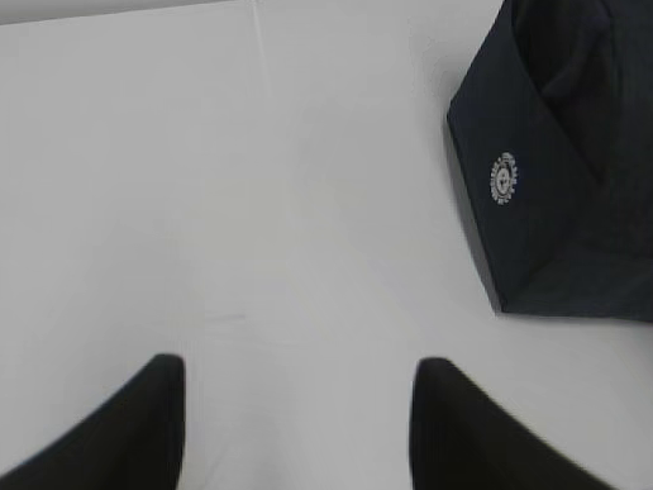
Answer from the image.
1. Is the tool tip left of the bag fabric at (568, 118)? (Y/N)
Y
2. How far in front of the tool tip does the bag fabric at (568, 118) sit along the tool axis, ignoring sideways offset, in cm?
26
